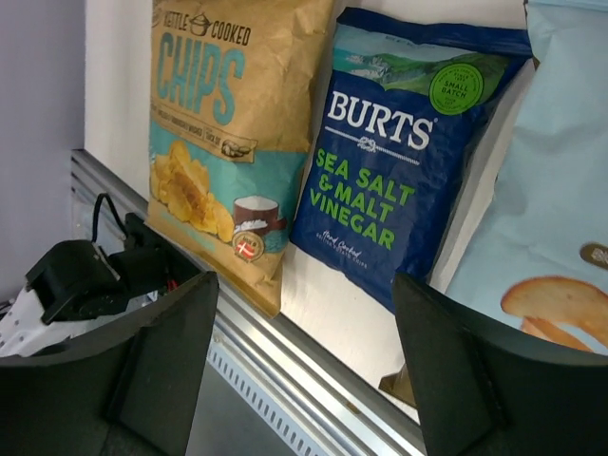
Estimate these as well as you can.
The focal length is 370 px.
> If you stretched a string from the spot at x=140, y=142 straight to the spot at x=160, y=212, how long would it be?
around 6.5 inches
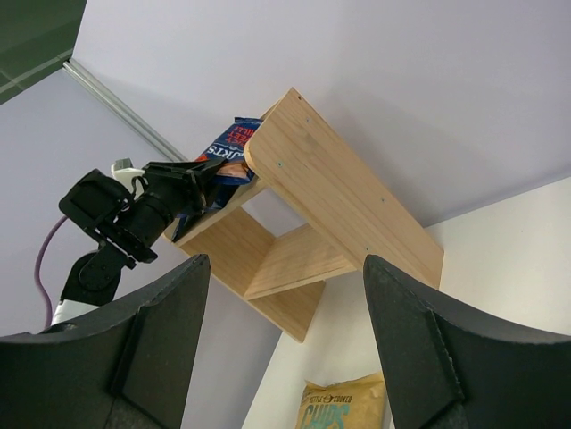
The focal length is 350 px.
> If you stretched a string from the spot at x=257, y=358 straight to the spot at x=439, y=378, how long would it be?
around 40.0 inches
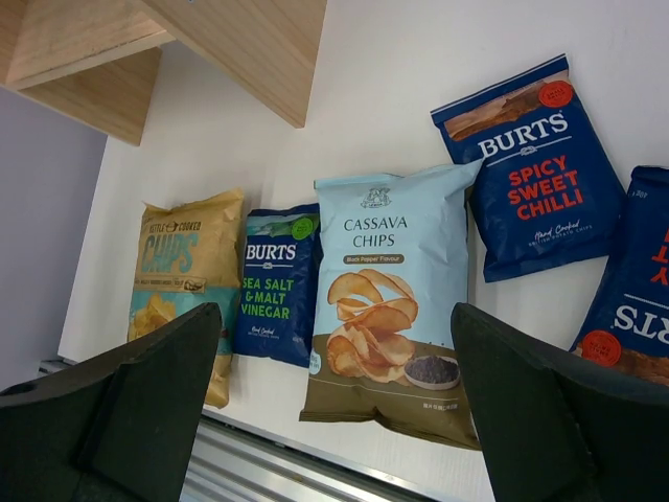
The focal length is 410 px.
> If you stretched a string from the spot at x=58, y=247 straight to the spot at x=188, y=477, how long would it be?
around 21.3 inches
